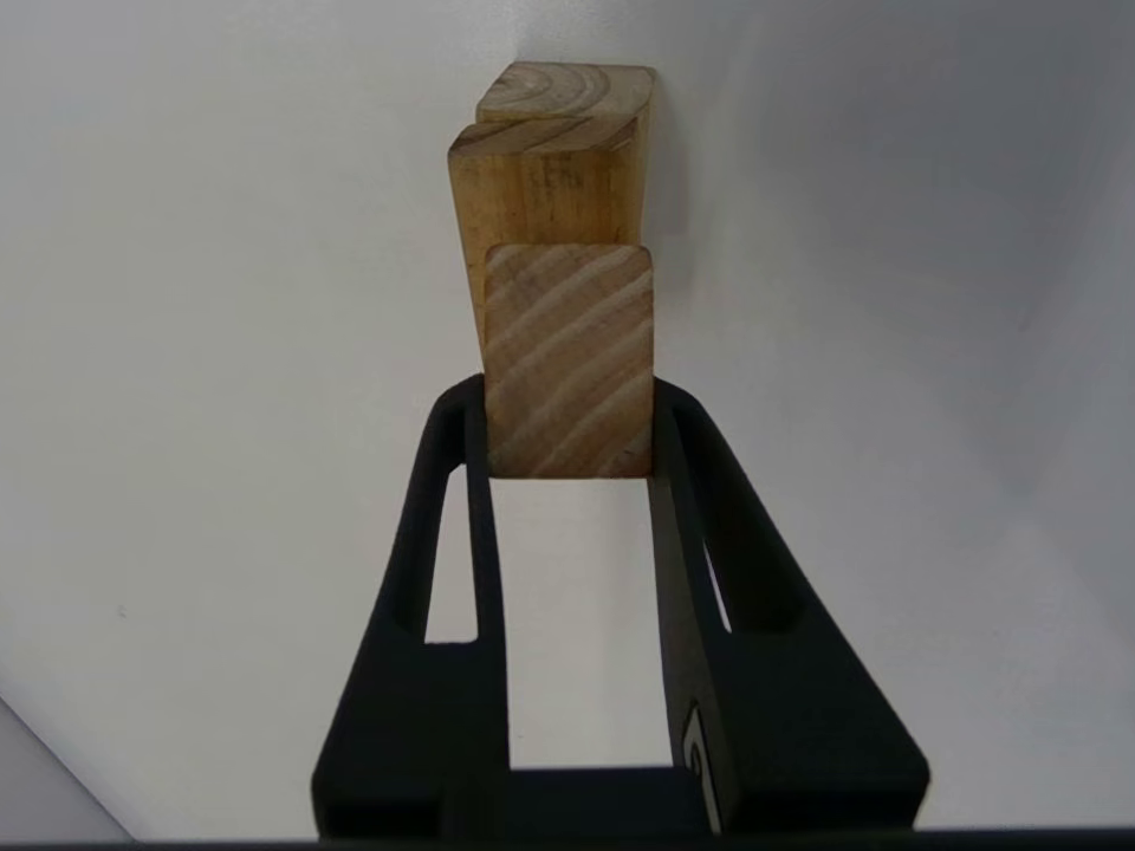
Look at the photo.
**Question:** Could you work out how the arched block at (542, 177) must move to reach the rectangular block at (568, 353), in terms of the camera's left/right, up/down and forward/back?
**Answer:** Right by 0.1 in / down by 1.1 in / back by 0.6 in.

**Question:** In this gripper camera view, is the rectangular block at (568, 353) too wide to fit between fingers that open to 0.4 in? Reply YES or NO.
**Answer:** YES.

